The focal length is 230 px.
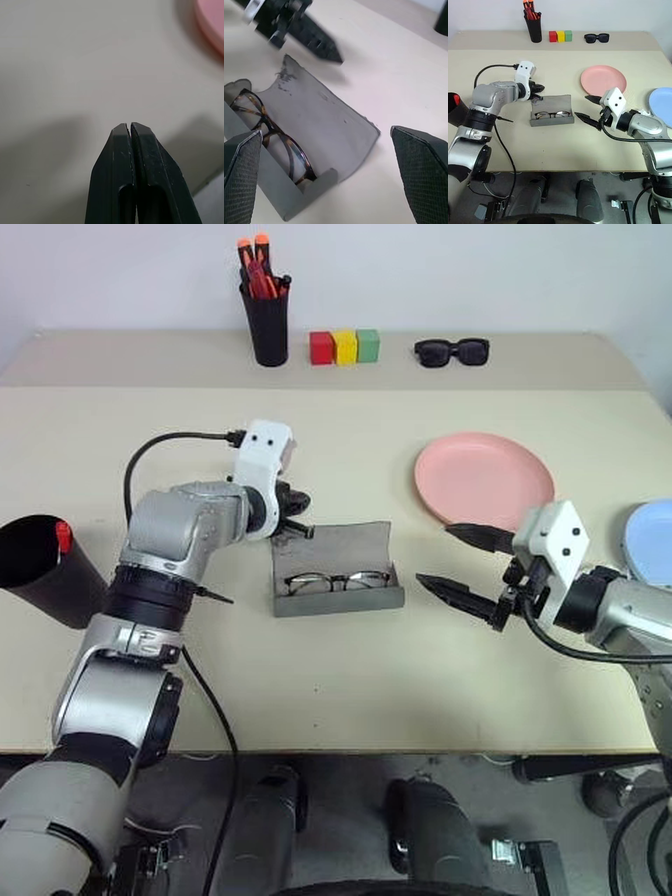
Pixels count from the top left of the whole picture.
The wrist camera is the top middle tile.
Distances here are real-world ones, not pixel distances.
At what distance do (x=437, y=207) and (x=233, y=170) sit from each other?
61 mm

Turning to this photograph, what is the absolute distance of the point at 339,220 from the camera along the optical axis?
0.585 feet

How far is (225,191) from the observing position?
0.191 feet

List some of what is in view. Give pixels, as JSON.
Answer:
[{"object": "glasses", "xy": [274, 136]}]

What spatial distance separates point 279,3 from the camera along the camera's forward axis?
9.39 inches

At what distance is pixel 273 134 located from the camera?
219 millimetres

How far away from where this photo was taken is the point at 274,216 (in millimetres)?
169

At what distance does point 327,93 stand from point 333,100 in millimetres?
11

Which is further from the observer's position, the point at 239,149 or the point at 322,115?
the point at 322,115

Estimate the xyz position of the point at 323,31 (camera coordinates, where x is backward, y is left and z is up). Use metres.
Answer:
(-0.274, 0.015, 0.094)

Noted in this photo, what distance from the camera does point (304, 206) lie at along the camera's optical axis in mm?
176

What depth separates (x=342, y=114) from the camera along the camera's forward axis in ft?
0.734

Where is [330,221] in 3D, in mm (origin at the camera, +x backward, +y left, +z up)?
(-176, 4, -85)

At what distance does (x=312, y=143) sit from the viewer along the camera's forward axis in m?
0.232

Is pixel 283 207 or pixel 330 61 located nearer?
pixel 283 207

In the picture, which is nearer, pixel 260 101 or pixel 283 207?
pixel 283 207

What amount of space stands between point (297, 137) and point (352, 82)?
0.417ft
